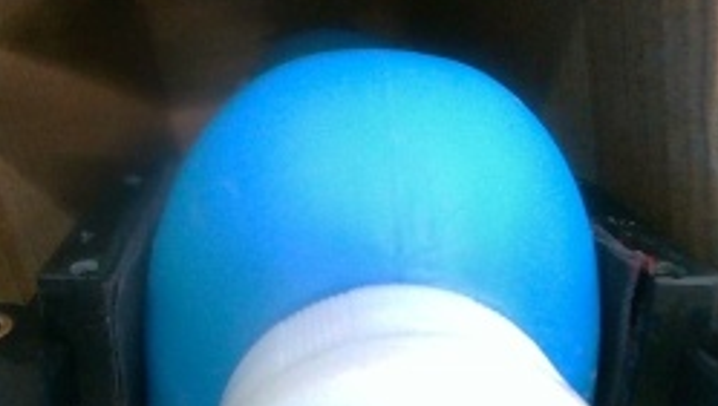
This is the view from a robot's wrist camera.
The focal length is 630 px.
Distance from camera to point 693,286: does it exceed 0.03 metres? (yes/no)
yes
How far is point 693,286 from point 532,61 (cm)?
approx. 6.0 centimetres
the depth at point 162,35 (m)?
approx. 0.215 metres
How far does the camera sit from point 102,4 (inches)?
approx. 6.5 inches
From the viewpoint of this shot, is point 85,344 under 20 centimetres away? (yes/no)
yes
